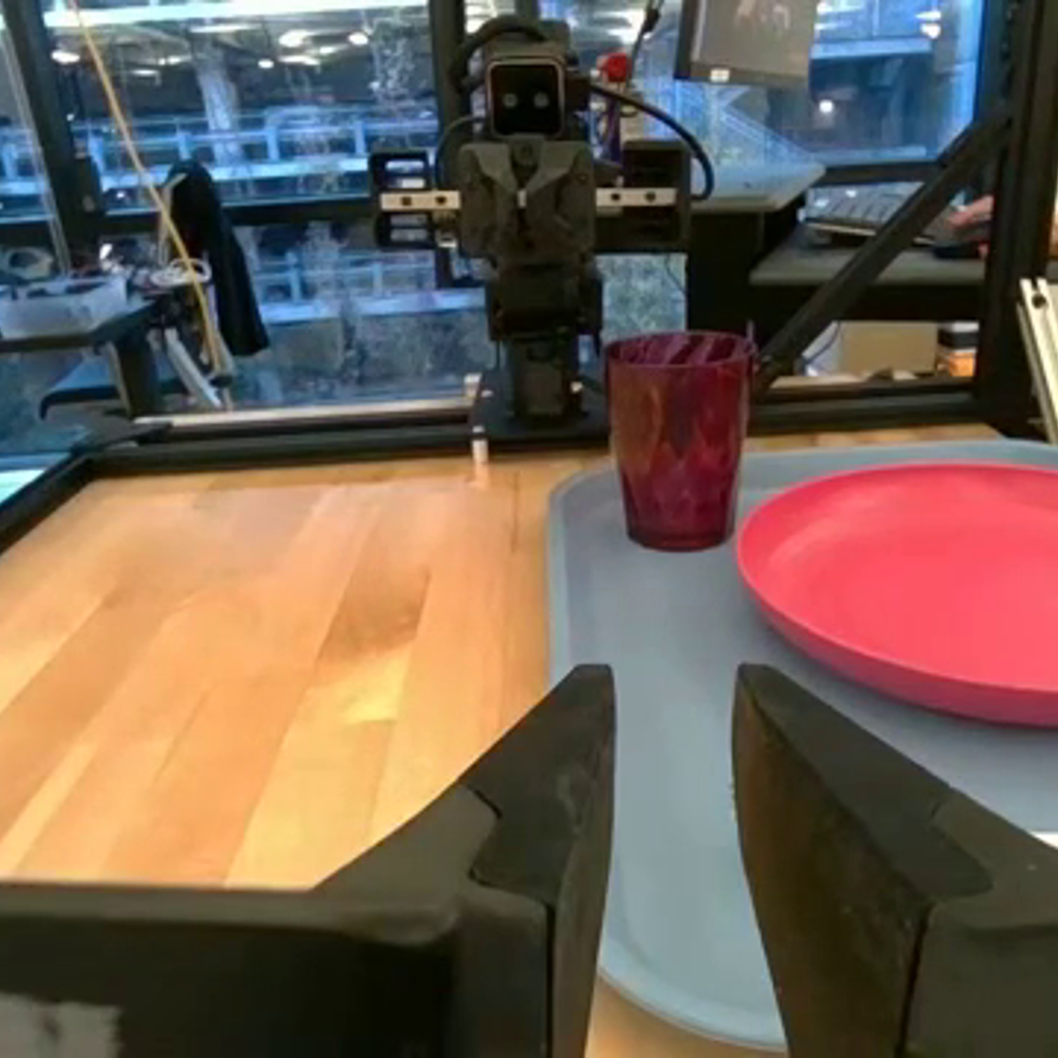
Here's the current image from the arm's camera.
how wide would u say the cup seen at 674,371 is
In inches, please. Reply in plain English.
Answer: To fit around the cup seen at 674,371, the fingers should spread 2.9 inches.
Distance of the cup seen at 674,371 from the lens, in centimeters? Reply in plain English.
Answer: From where the picture was taken, the cup seen at 674,371 is about 51.6 centimeters away.
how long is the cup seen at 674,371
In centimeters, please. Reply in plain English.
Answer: The length of the cup seen at 674,371 is about 13.2 centimeters.
